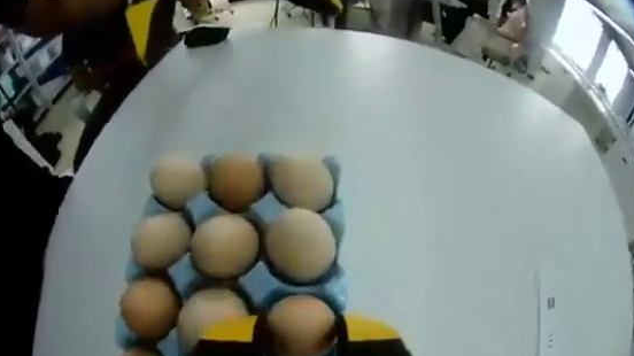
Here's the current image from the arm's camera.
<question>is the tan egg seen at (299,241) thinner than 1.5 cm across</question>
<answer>no</answer>
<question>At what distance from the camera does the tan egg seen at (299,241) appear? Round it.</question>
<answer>Roughly 13 cm.</answer>
